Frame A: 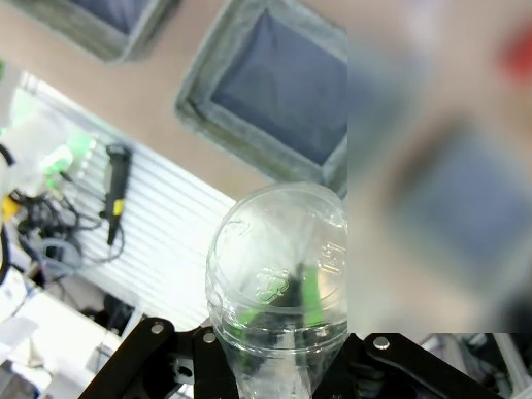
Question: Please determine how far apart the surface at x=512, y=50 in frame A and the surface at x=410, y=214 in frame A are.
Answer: 12.8 in

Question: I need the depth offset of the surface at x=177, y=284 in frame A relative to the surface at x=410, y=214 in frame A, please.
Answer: 12.9 in

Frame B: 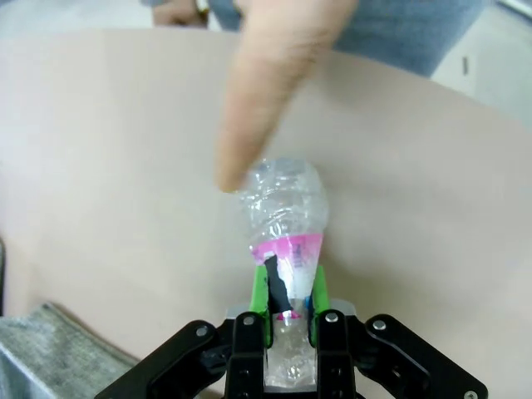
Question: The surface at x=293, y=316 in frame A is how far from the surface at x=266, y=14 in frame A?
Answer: 19.4 in

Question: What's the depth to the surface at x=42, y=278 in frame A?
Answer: 36.9 in

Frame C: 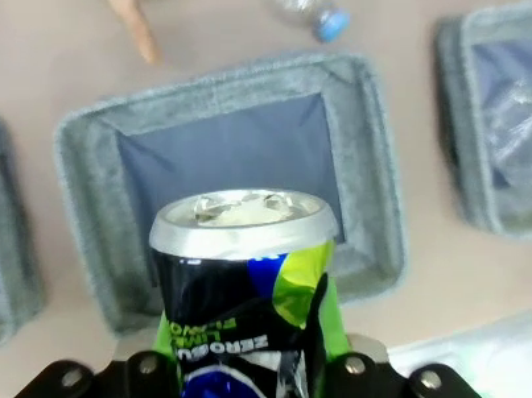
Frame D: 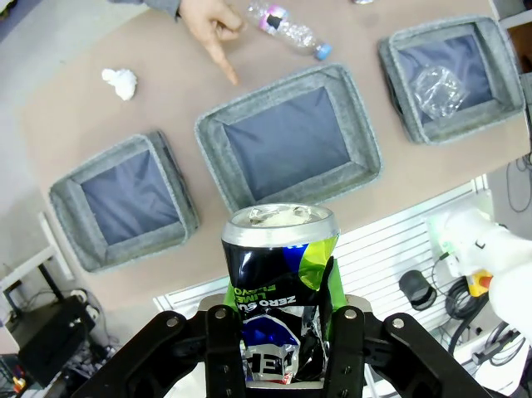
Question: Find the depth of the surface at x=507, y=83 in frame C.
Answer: 18.5 in

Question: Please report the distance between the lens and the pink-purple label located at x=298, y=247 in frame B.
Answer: 4.7 in

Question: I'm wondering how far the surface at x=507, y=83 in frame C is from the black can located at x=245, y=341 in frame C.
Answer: 18.8 in

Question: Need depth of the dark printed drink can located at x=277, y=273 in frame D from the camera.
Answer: 4.3 in

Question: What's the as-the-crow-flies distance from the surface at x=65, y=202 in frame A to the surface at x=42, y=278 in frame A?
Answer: 11.5 in

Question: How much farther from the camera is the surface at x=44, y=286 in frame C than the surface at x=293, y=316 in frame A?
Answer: 14.9 in

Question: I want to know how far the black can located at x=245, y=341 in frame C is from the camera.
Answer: 4.3 in

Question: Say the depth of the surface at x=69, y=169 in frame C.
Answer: 15.5 in

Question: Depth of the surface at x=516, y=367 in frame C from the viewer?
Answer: 24.8 in

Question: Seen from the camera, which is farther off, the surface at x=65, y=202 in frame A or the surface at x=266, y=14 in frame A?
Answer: the surface at x=65, y=202 in frame A

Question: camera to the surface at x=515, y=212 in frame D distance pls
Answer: 59.6 in

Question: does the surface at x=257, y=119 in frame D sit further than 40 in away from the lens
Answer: no

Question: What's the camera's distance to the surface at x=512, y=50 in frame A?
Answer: 18.6 in

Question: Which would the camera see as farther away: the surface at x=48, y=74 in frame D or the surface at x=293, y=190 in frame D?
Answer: the surface at x=48, y=74 in frame D

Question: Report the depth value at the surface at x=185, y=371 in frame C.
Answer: 4.3 in

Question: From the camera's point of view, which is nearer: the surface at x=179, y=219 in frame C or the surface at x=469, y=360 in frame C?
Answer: the surface at x=179, y=219 in frame C

